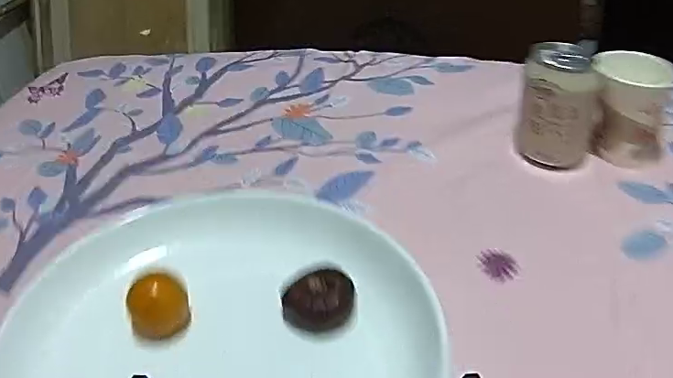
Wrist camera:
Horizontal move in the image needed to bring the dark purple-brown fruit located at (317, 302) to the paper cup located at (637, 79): right.
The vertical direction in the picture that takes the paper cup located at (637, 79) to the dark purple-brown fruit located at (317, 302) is down.
